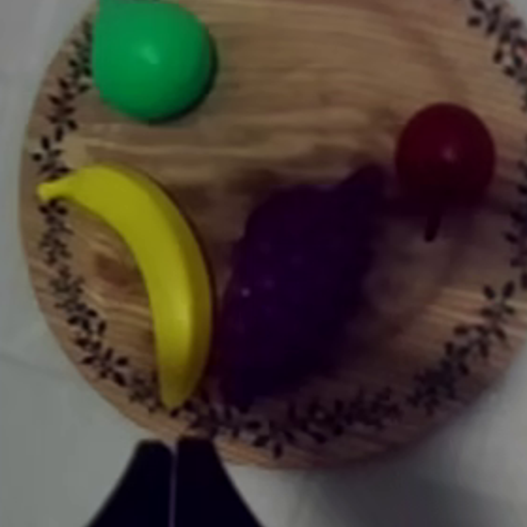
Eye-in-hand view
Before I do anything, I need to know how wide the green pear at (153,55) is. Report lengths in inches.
about 2.6 inches
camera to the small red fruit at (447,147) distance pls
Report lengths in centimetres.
about 31.1 centimetres
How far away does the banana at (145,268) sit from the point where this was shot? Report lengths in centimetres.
about 36.6 centimetres
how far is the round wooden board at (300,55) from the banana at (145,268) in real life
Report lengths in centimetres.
about 14.2 centimetres
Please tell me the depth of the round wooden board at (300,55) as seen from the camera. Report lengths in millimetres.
about 377 millimetres
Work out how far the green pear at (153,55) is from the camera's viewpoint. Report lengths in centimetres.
about 35.1 centimetres
